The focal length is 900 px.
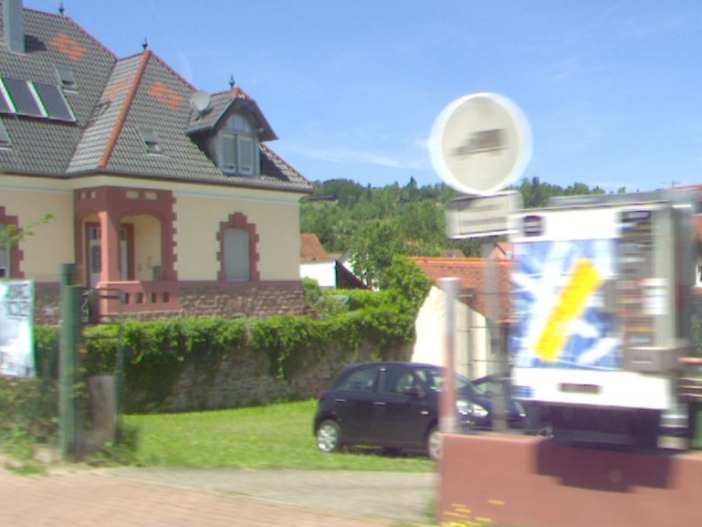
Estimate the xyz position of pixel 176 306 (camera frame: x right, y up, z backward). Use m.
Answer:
(-6.27, -1.58, -35.65)

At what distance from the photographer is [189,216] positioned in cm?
3625

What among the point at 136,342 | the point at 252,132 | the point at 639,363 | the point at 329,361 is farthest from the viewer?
the point at 252,132

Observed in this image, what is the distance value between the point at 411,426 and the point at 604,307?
950 cm

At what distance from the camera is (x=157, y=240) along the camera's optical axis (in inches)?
1433

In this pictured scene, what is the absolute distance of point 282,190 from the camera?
3863cm

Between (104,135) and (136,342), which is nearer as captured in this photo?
(136,342)

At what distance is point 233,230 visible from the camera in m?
37.8

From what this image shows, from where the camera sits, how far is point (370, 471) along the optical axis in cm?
1007

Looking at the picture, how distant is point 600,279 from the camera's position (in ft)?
15.0

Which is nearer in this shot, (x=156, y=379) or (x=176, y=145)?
(x=156, y=379)

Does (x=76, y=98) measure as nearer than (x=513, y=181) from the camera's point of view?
No

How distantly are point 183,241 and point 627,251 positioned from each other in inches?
1279

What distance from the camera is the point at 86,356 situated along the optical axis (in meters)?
8.49

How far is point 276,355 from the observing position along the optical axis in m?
31.2

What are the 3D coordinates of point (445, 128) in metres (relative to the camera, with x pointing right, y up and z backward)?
(0.61, 0.82, -5.69)

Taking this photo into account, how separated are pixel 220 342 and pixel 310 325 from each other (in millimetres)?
3515

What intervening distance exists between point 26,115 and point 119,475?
30713mm

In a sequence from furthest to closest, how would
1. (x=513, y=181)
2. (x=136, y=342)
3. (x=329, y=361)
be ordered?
(x=329, y=361)
(x=136, y=342)
(x=513, y=181)

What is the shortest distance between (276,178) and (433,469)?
28.0 meters

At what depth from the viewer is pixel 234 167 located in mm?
37731

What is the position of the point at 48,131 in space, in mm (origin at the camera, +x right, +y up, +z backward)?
(-10732, 4605, -36229)

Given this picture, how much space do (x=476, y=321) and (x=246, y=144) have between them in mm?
12573
